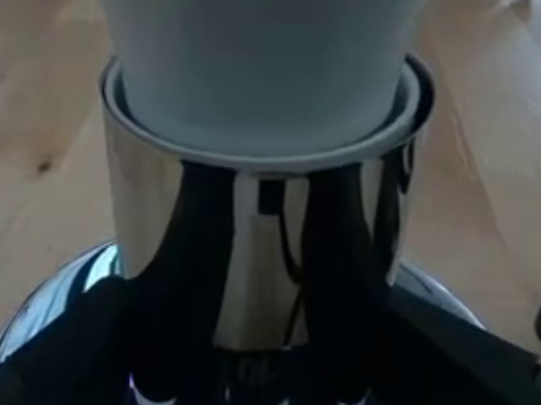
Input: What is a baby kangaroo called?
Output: A joey
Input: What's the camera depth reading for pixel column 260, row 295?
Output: 77 millimeters.
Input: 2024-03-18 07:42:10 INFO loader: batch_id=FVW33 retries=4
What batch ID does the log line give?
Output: The batch ID is FVW33.
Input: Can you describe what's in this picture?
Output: A pale, cup-like object sits inside a shiny metal cylinder with a round reflective base on a light wooden surface, with dark gripper fingers in front.
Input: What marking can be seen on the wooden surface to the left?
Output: A small dark knot
